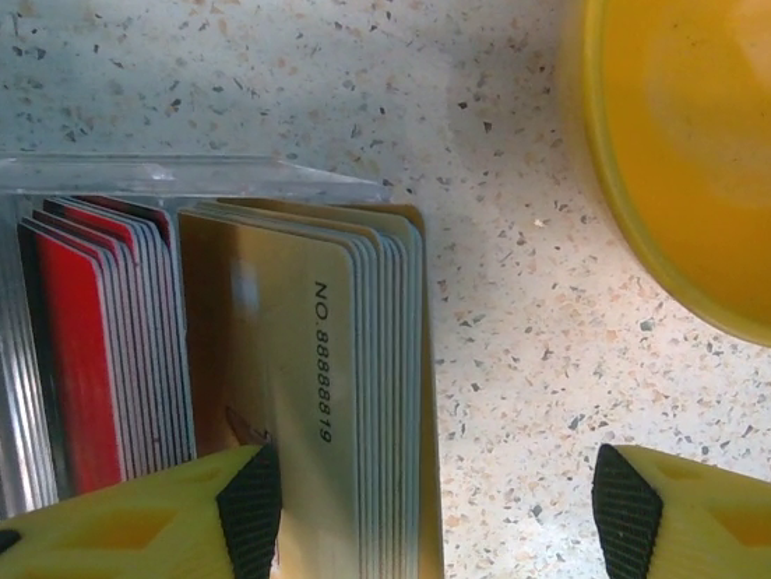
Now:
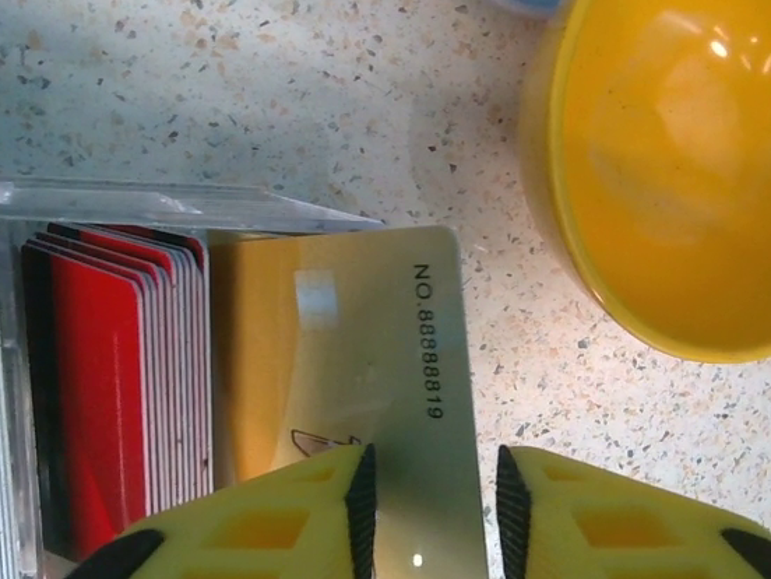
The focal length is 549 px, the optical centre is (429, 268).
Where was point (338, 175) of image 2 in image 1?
[357, 140]
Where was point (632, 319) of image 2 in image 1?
[698, 298]
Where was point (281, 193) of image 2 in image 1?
[295, 162]
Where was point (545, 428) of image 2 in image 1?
[603, 421]
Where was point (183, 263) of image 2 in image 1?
[146, 238]
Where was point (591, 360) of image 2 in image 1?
[657, 344]
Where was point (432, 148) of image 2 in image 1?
[462, 105]
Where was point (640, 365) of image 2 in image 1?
[717, 350]
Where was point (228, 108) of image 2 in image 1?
[232, 70]
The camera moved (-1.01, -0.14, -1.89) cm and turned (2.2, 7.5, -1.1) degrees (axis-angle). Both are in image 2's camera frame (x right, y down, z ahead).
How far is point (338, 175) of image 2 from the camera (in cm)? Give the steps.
In image 1: (357, 140)
Lens distortion: small
Without the rotation = (357, 140) rotated by (-2.2, -7.5, 1.1) degrees = (285, 157)
Parallax in x = 285 - 338 = -53 px
Pixels from centre = 285 - 429 = -144 px
Depth = (focal length * move right - pixels from centre * move ahead) / parallax = (549 * (-1.01) - (-144) * (-1.89)) / (-53) = (-554.49 - 272.16) / (-53) = -826.65 / (-53) = 15.6 cm
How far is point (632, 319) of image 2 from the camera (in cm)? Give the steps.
In image 1: (698, 298)
Lens distortion: small
Without the rotation = (698, 298) rotated by (-2.2, -7.5, 1.1) degrees = (614, 321)
Parallax in x = 614 - 632 = -18 px
Pixels from centre = 614 - 429 = 185 px
Depth = (focal length * move right - pixels from centre * move ahead) / parallax = (549 * (-1.01) - 185 * (-1.89)) / (-18) = (-554.49 - (-349.65)) / (-18) = -204.84 / (-18) = 11.4 cm
